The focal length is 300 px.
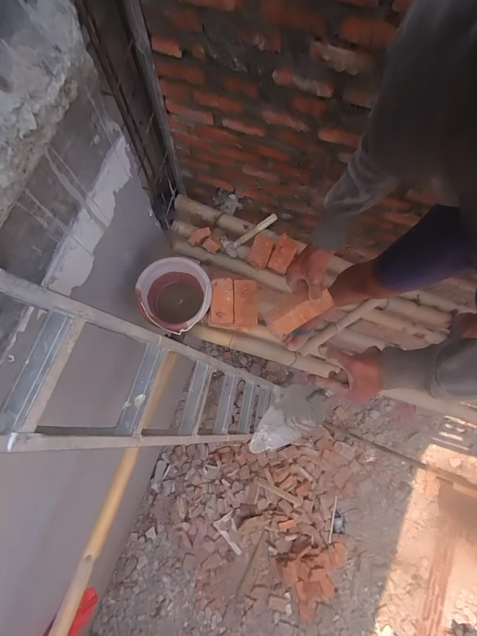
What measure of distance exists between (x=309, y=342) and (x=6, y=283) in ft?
2.99

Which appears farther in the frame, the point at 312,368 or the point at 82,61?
the point at 312,368

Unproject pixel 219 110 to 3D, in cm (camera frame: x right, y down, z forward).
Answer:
(-5.6, -60.0, 86.1)

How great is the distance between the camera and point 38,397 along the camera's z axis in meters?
0.58

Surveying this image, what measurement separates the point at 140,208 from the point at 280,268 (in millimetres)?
546

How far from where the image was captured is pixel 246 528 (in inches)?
93.82

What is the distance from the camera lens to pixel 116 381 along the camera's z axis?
1315mm

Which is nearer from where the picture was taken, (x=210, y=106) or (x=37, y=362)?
(x=37, y=362)

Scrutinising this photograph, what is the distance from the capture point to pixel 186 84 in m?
0.84

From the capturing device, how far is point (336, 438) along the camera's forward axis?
2596 mm

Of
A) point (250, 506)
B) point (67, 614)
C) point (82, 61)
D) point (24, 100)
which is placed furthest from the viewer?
point (250, 506)

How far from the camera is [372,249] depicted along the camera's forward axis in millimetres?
1222

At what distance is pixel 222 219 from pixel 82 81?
65.2cm

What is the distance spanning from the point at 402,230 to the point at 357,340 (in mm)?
433

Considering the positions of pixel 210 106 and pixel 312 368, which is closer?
pixel 210 106

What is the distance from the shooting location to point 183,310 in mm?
1125

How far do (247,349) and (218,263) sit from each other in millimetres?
358

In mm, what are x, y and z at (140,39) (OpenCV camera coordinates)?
(-242, -689, 738)

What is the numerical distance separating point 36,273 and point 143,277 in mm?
348

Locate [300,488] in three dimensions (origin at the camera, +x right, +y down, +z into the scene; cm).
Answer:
(52.1, 143.8, 250.7)

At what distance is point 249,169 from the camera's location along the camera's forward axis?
42.39 inches

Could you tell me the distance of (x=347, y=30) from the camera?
593mm

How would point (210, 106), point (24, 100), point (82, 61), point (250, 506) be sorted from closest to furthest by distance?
point (24, 100)
point (82, 61)
point (210, 106)
point (250, 506)
